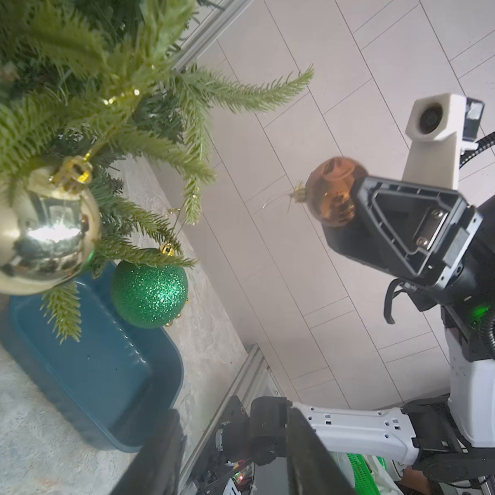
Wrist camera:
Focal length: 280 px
**Compute the displacement from the fingertips to the gold ornament at 20,246 in the end-effector frame. Give it in meters. Roughly is fine.**
left 0.08, up 0.05 and forward 0.03

**What's the forward offset of the green ornament at 149,291 from the fingertips along the tool axis (meters)? Roughly is fine. Just the number.**
0.10

**am I lined up on the green ornament at 149,291 to within 0.05 m
Write 1 for yes and 0 for no.**
0

